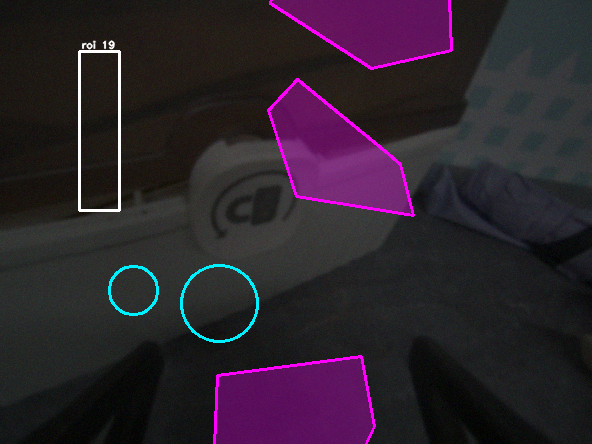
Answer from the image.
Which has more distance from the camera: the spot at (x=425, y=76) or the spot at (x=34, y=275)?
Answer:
spot at (x=425, y=76)
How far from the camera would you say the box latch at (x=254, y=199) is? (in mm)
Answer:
87
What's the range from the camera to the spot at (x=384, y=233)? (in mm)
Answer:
234
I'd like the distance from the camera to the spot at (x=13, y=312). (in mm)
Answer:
88
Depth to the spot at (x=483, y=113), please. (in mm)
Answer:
405
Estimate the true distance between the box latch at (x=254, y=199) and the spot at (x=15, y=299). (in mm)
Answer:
92
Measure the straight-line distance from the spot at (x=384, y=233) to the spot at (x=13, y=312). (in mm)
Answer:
237
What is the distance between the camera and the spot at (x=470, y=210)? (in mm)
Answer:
324
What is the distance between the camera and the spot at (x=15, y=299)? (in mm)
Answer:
84
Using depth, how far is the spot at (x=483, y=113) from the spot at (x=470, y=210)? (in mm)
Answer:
182
